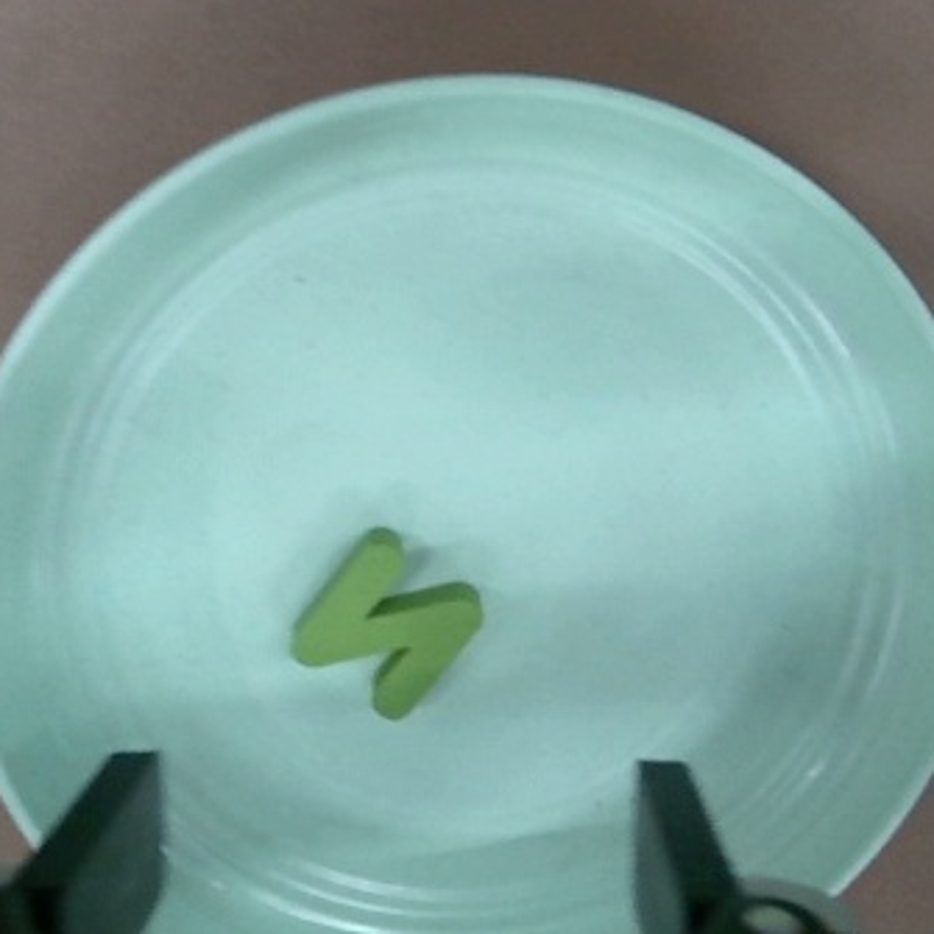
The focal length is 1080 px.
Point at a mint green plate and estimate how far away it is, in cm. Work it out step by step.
Position in the image: (533, 327)
Edge pixels: (18, 822), (910, 287)
Span in pixels = sqrt((910 - 18)^2 + (822 - 287)^2) = 1040 px
Actual span ≈ 19.3 cm
Depth = focal length * actual span / span in pixels = 1080 * 19.3 / 1040 = 20.0 cm
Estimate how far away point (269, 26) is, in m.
0.20
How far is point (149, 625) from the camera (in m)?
0.22
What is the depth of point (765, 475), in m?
0.22
